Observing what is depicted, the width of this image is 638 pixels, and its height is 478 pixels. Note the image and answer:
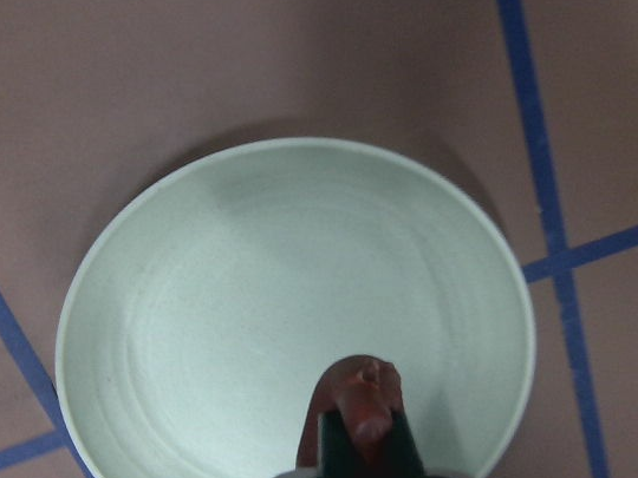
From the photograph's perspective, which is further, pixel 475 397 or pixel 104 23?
pixel 475 397

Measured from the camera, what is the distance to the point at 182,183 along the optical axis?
0.670ft

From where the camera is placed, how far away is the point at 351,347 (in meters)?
0.249

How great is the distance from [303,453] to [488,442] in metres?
0.128

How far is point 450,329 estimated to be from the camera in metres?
0.250

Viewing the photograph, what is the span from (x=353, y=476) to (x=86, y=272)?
13.4cm

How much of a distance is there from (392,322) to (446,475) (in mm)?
130

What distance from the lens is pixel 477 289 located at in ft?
0.778

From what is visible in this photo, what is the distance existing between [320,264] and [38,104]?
0.129m

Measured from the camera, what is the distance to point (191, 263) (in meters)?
0.232

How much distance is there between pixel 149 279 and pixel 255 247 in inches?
1.83

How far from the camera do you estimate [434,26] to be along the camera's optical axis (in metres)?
0.217

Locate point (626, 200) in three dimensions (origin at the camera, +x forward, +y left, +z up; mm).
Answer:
(245, -138, 18)

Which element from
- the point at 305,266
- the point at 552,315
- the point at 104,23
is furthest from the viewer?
the point at 552,315

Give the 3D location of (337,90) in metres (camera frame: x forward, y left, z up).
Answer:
(0.221, -0.007, 0.060)

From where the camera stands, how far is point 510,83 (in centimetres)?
22.6

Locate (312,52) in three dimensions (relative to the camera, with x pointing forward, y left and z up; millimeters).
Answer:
(216, 3, 73)

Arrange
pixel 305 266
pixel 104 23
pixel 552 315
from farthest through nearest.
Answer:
pixel 552 315, pixel 305 266, pixel 104 23

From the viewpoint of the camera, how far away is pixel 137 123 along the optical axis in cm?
21.8

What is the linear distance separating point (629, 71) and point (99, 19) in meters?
0.213

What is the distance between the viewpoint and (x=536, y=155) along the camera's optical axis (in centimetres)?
23.5

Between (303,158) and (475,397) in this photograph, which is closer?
(303,158)

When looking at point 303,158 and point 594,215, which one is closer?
point 303,158
